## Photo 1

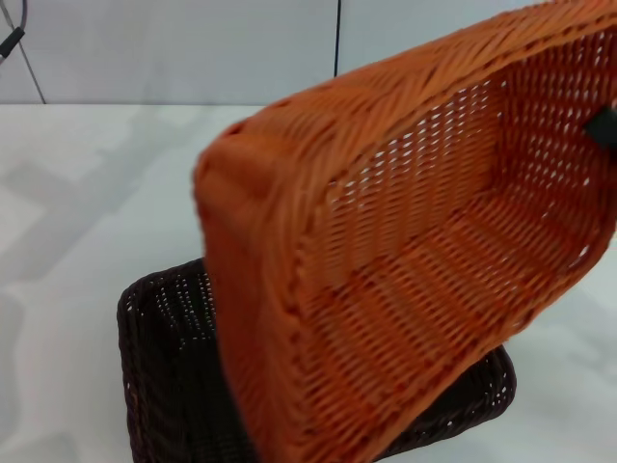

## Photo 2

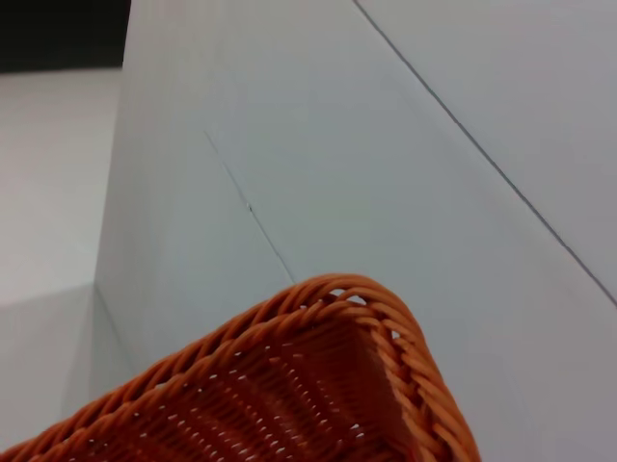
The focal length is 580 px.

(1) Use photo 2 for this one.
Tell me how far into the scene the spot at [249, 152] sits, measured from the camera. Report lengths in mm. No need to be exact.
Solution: About 888 mm.
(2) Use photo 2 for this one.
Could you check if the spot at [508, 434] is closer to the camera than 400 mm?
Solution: no
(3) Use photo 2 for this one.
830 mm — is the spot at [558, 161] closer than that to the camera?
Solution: yes
